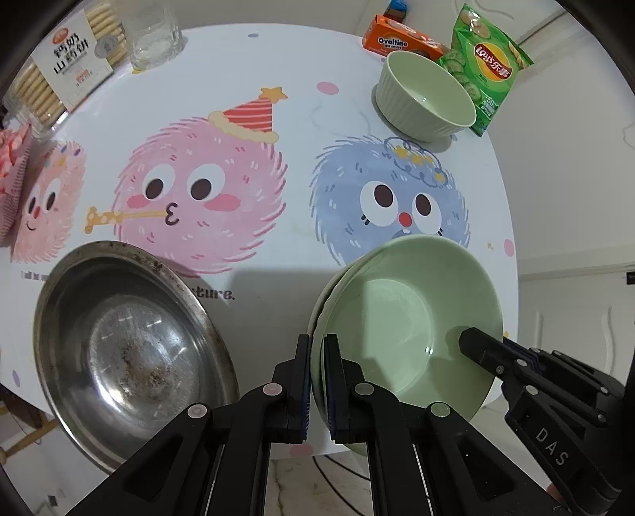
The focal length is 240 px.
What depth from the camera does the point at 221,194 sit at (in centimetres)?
18.0

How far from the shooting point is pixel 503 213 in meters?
0.258

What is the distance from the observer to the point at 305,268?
0.192 m

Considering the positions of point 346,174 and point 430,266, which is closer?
point 430,266

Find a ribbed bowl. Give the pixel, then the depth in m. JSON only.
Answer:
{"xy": [424, 99], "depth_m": 0.232}

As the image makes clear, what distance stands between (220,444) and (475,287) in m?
0.149

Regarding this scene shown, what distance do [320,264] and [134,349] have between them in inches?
6.83

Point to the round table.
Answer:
(278, 56)

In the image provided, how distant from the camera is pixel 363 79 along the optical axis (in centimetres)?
22.3

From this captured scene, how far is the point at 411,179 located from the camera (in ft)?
0.728

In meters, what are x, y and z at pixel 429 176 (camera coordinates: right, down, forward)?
(0.119, -0.111, 0.228)

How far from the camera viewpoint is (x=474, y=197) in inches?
9.61

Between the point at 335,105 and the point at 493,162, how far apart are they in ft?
0.809

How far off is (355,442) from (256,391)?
0.121 ft

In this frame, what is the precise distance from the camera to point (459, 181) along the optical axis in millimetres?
240

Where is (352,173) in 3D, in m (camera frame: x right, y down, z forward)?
(0.031, -0.097, 0.207)

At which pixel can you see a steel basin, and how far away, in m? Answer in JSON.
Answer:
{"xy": [131, 353], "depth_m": 0.153}

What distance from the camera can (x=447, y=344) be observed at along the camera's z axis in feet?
0.487

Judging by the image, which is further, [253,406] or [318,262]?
[318,262]

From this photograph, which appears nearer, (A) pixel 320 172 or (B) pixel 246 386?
(B) pixel 246 386
